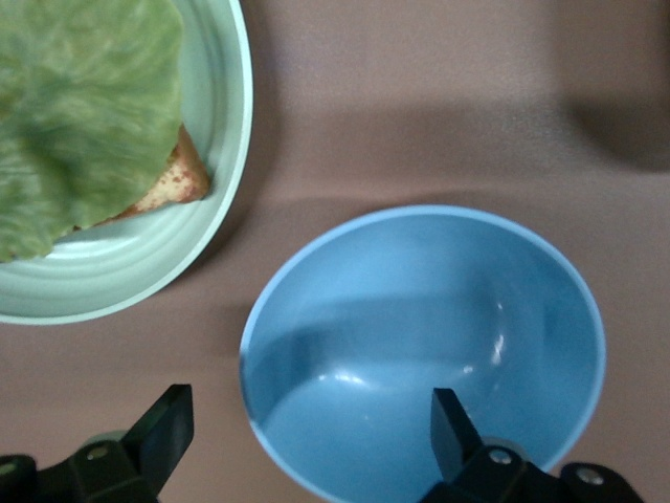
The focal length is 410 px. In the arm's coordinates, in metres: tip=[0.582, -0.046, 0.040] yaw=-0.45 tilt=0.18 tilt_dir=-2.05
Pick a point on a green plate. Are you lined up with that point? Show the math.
Green plate: at (214, 210)
Going straight down, the gripper lands at: (317, 367)
Offset right in the image ~ -0.039 m
Offset up in the image ~ 0.078 m
Image right, in the arm's axes = (cos(yaw), sin(yaw)) = (cos(-0.45), sin(-0.45)) = (0.900, -0.435)
Image up, in the arm's axes = (-sin(yaw), cos(yaw)) = (0.435, 0.900)
Move = offset right * image right + offset up * image up = -0.039 * (0.900, -0.435) + 0.078 * (0.435, 0.900) = (-0.001, 0.087) m
Goal = tip + move = (0.582, -0.046) + (-0.001, 0.087) = (0.581, 0.041) m
Length of the move = sqrt((-0.001)**2 + 0.087**2) = 0.087 m
Lined up (within 0.02 m)? 0.087 >= 0.02, so no
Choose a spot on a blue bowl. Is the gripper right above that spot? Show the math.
Blue bowl: at (423, 352)
Going straight down, the gripper lands at: (317, 367)
Offset right in the image ~ 0.053 m
Offset up in the image ~ 0.002 m
Image right, in the arm's axes = (cos(yaw), sin(yaw)) = (cos(-0.45), sin(-0.45)) = (0.900, -0.435)
Image up, in the arm's axes = (-sin(yaw), cos(yaw)) = (0.435, 0.900)
Move = offset right * image right + offset up * image up = 0.053 * (0.900, -0.435) + 0.002 * (0.435, 0.900) = (0.049, -0.021) m
Goal = tip + move = (0.582, -0.046) + (0.049, -0.021) = (0.631, -0.067) m
Length of the move = sqrt(0.049**2 + (-0.021)**2) = 0.053 m
Lined up (within 0.02 m)? 0.053 >= 0.02, so no
